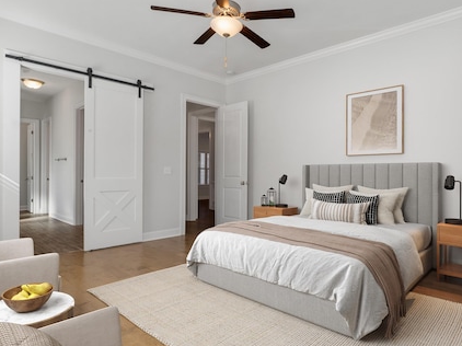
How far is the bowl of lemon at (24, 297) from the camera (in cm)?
161.2
